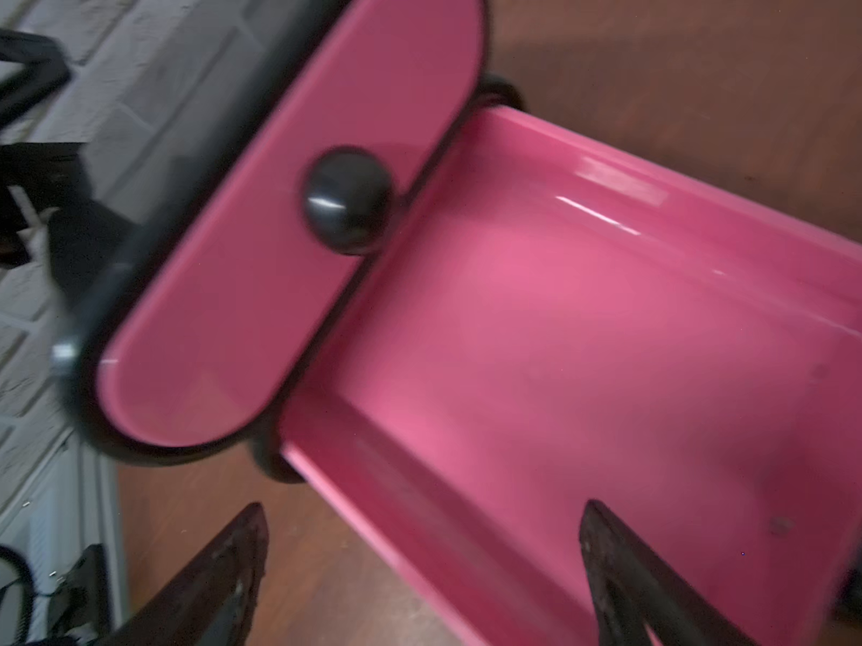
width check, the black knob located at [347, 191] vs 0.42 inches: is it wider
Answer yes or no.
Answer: Yes.
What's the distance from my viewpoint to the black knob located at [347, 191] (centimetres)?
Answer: 10.5 centimetres.
